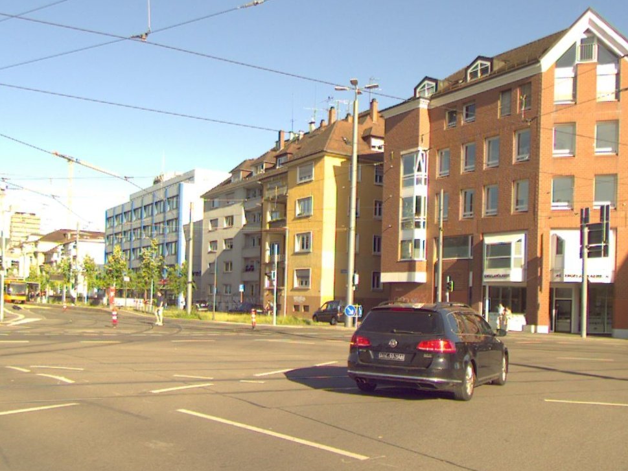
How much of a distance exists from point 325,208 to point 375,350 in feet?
168

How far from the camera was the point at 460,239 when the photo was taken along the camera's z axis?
52595 mm

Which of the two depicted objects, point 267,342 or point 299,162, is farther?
point 299,162

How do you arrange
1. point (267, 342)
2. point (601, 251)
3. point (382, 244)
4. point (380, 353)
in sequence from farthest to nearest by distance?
point (382, 244)
point (601, 251)
point (267, 342)
point (380, 353)

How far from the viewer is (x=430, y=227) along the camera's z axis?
50980 millimetres

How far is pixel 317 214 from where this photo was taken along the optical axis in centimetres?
6015

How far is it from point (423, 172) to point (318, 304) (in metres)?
15.2

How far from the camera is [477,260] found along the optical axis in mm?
47312

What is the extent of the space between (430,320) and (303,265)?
52533 millimetres

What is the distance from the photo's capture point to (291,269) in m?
62.9

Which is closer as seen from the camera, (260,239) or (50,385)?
(50,385)

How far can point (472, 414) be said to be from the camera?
8478 millimetres

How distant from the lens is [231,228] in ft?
259

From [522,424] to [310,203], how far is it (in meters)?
53.7

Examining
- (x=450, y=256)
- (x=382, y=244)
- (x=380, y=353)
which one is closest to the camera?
(x=380, y=353)

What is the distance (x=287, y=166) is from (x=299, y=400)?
187 ft

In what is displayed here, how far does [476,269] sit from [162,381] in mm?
39699

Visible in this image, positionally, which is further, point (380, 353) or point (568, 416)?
point (380, 353)

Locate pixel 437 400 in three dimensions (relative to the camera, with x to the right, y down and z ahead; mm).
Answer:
(1784, 2336, 9607)

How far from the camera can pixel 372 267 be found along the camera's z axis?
6333cm

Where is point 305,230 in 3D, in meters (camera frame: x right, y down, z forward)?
(-0.93, -0.43, 61.88)

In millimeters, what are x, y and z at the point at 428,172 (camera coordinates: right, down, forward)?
(8604, -4584, 51798)

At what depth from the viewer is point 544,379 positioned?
43.0 feet
